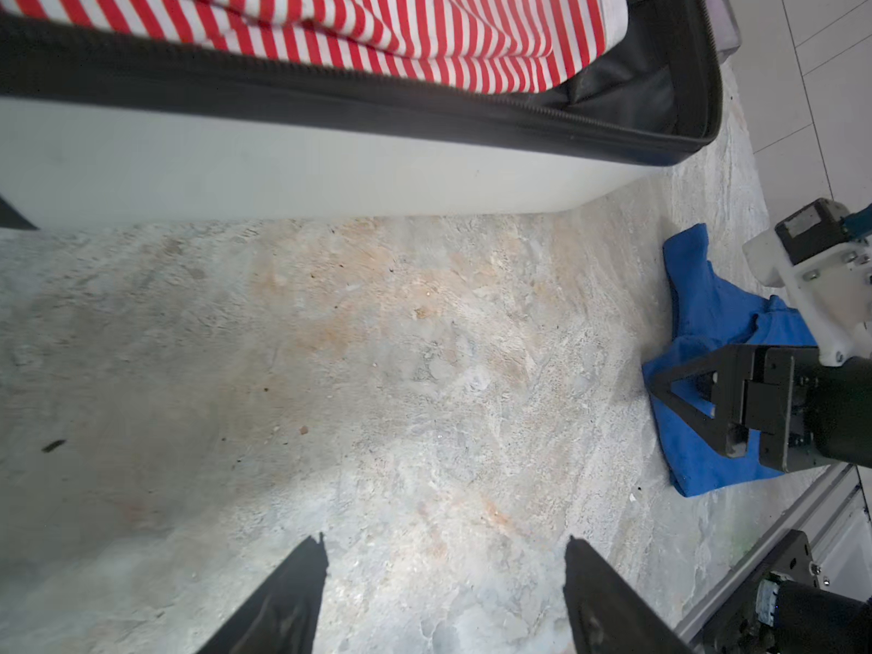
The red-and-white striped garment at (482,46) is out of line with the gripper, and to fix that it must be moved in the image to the left.
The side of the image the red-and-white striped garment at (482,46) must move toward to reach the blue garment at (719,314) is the right.
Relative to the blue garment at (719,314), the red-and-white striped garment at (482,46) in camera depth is closer.
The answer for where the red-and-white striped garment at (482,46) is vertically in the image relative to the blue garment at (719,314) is up.
